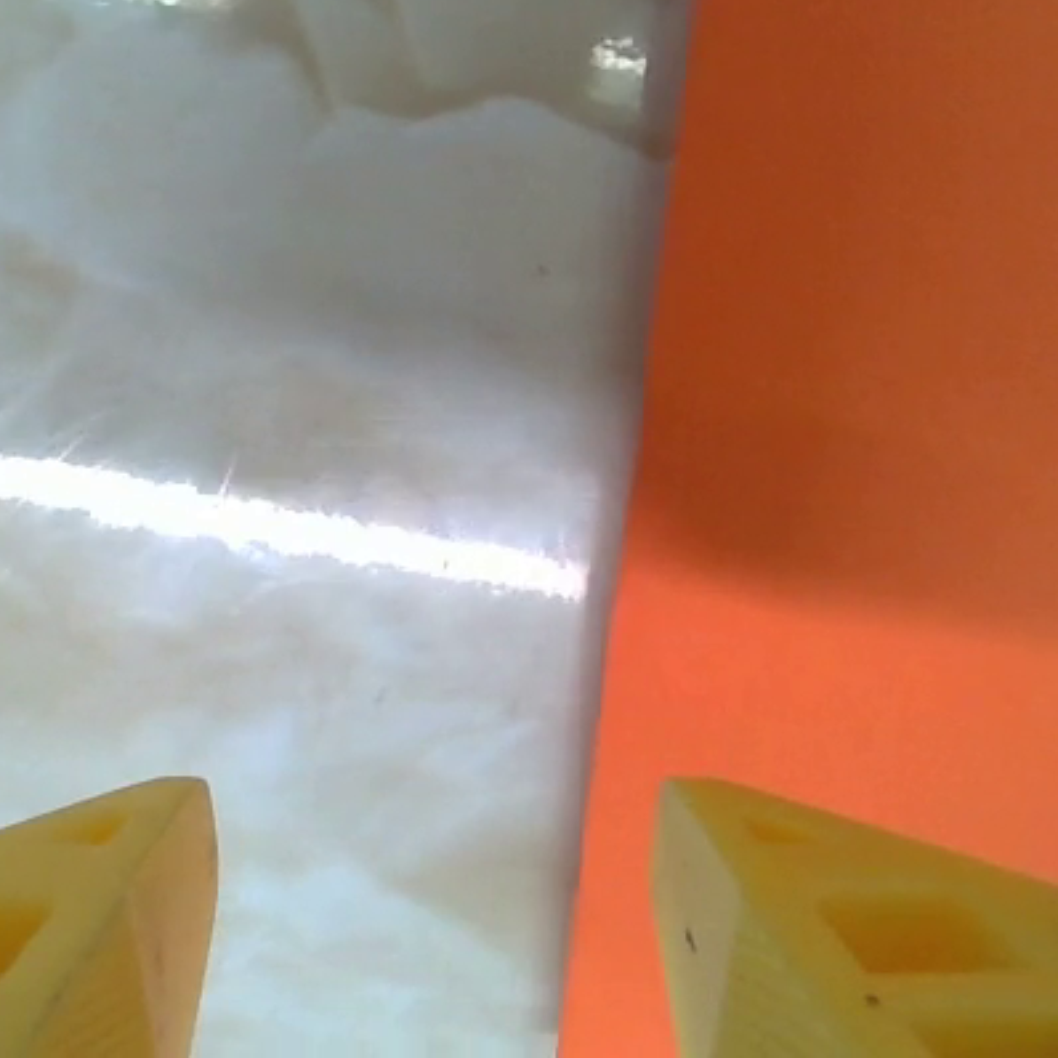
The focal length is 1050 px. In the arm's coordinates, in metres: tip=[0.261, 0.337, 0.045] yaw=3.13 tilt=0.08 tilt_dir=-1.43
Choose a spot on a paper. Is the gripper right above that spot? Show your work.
Paper: at (963, 315)
Where the gripper would land: (439, 601)
Offset right in the picture ≈ 0.059 m
Offset up in the picture ≈ 0.037 m
Picture right, in the arm's axes = (cos(yaw), sin(yaw)) = (cos(3.13), sin(3.13)) = (-1.000, 0.012)
Picture up, in the arm's axes = (-sin(yaw), cos(yaw)) = (-0.012, -1.000)
Move = offset right × picture right + offset up × picture up = 0.059 × (-1.000, 0.012) + 0.037 × (-0.012, -1.000) = (-0.059, -0.036) m
Target = tip + move = (0.261, 0.337) + (-0.059, -0.036) = (0.202, 0.301) m
Length of the move = √((-0.059)² + (-0.036)²) = 0.069 m
Lined up (within 0.02 m)? 0.069 ≥ 0.02, so no
